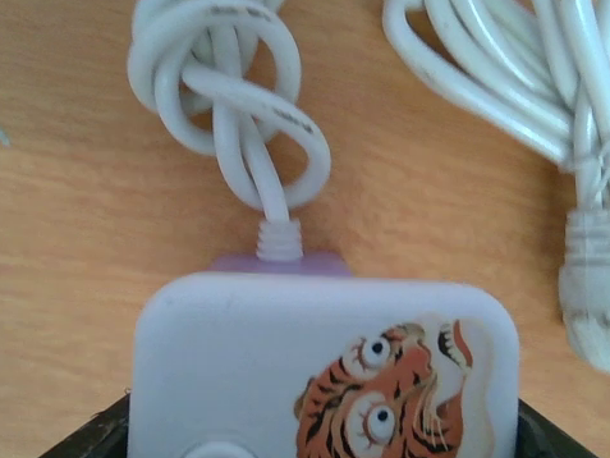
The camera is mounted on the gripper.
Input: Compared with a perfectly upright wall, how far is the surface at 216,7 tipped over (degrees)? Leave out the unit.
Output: 56
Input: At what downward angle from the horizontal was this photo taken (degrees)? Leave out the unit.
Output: 82
